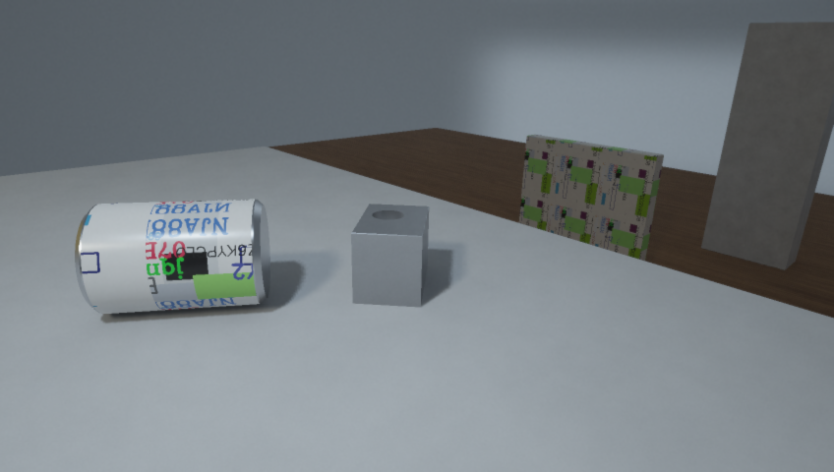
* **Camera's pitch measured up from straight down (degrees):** 70
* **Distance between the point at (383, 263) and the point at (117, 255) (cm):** 17
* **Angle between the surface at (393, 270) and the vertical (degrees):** 0
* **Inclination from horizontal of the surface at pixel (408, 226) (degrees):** 0
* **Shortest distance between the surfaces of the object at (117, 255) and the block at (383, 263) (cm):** 6
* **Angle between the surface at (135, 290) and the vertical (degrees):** 14
